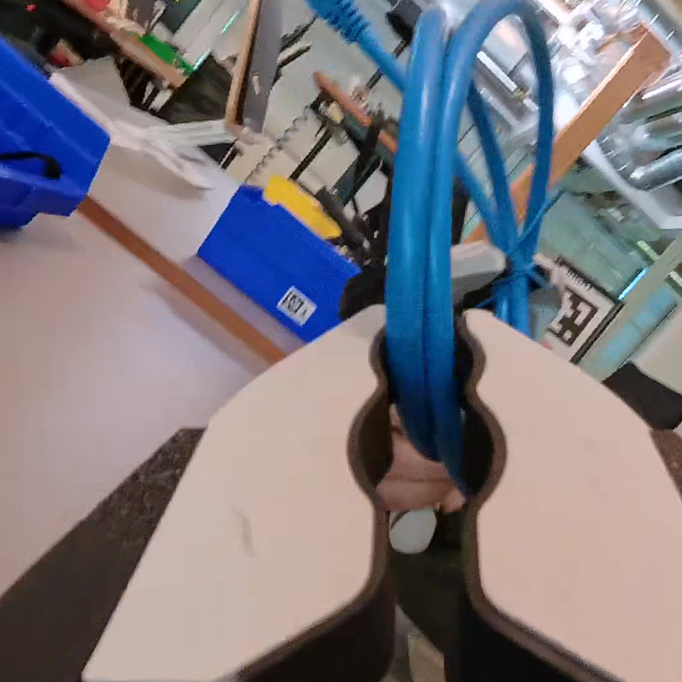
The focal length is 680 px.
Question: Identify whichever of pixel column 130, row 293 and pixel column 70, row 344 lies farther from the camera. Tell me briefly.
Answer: Pixel column 130, row 293, by depth.

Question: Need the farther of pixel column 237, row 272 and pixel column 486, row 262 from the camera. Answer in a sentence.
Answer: Pixel column 237, row 272 is further.

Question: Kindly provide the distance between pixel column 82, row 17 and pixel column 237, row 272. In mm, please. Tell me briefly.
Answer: Looks like 3364 millimeters.

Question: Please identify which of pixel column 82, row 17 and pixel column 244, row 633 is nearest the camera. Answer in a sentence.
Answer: It's pixel column 244, row 633.

